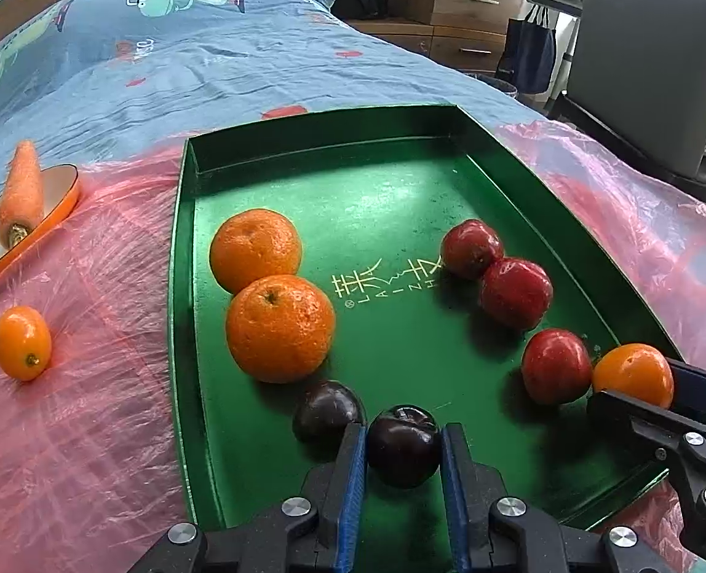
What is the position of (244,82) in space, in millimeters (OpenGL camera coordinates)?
(-147, 270, -431)

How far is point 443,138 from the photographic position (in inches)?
11.90

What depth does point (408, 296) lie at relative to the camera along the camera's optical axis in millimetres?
187

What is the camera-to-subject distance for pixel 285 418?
0.474 feet

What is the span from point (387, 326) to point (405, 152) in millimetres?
168

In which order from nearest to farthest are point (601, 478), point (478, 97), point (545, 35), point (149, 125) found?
point (601, 478), point (149, 125), point (478, 97), point (545, 35)

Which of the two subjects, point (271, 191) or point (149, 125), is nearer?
point (271, 191)

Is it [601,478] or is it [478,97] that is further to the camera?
[478,97]

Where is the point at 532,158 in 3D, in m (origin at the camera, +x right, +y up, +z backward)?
(0.137, 0.105, -0.263)

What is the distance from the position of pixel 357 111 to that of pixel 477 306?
0.182m

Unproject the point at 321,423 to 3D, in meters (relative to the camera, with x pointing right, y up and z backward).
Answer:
(-0.012, -0.047, -0.125)

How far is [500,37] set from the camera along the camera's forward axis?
53.53 inches

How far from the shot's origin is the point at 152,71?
1.809 ft

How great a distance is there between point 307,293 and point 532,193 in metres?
0.166

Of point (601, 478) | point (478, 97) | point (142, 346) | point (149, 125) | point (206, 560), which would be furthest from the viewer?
point (478, 97)

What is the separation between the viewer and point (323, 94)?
38.0 centimetres

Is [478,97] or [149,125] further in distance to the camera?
[478,97]

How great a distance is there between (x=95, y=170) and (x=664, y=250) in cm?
43.8

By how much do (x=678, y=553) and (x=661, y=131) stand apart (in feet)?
2.627

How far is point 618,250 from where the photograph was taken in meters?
0.194

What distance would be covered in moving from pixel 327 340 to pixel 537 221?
0.535 feet

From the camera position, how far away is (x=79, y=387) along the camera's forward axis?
0.479ft

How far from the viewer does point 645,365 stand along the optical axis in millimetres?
112
